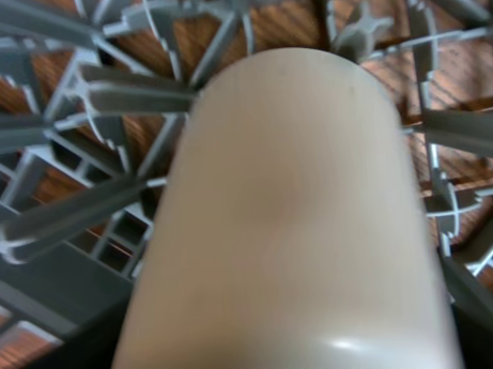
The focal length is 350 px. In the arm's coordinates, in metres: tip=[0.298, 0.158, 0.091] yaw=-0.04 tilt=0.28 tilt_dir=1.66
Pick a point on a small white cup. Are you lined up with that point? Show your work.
Small white cup: pixel (291, 198)
Spot straight below the gripper: (295, 217)
Gap right in the picture ≈ 0.001 m
Gap up in the picture ≈ 0.034 m
Picture right, in the arm's axes = (cos(yaw), sin(yaw)) = (cos(-0.04), sin(-0.04)) = (0.999, -0.040)
Picture up, in the arm's axes = (-sin(yaw), cos(yaw)) = (0.040, 0.999)
Move = gap right × picture right + gap up × picture up = 0.001 × (0.999, -0.040) + 0.034 × (0.040, 0.999) = (0.002, 0.034) m
Goal = tip + move = (0.298, 0.158) + (0.002, 0.034) = (0.300, 0.192) m
Length of the move = √(0.002² + 0.034²) = 0.034 m
Lined up (within 0.02 m)? 0.034 ≥ 0.02, so no
